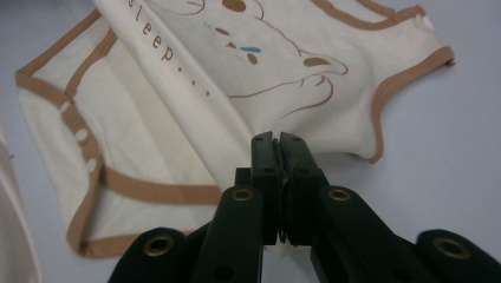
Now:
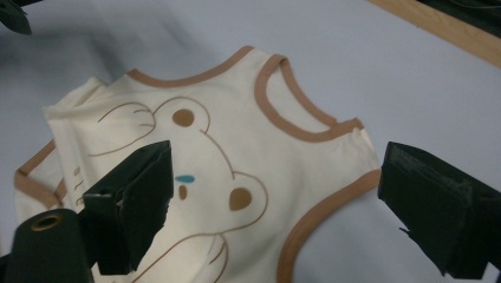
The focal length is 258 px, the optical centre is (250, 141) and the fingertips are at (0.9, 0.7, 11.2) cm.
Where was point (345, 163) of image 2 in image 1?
[413, 44]
